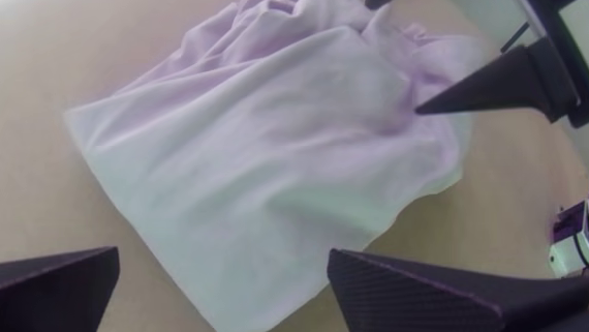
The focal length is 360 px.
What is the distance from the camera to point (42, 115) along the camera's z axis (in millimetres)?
219

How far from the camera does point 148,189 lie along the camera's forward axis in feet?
0.603

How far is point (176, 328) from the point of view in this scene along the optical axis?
0.636 feet

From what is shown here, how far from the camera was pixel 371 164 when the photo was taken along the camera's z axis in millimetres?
203

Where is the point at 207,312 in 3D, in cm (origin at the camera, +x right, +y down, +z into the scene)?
(-4.7, 8.5, 18.8)

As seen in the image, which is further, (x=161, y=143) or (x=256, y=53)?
(x=256, y=53)

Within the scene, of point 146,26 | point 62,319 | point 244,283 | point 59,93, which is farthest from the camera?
point 146,26

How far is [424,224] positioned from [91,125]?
274 mm

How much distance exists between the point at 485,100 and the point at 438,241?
181mm

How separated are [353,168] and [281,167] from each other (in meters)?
0.042

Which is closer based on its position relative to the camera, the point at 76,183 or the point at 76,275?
the point at 76,275

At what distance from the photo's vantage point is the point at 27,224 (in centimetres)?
18.4

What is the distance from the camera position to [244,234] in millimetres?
182

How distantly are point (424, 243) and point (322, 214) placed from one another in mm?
148

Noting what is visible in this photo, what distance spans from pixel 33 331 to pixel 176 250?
5.33 inches

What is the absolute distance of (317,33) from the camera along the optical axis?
237 millimetres

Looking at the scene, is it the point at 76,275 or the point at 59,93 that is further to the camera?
the point at 59,93

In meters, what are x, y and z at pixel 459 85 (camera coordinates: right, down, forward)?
(0.084, -0.039, 0.162)

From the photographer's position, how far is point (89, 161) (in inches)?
7.19

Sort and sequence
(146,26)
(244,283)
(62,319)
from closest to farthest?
(62,319)
(244,283)
(146,26)

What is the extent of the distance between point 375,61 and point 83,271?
0.733ft

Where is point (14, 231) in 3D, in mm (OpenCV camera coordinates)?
(-181, 44, 179)

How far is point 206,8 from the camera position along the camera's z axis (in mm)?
326
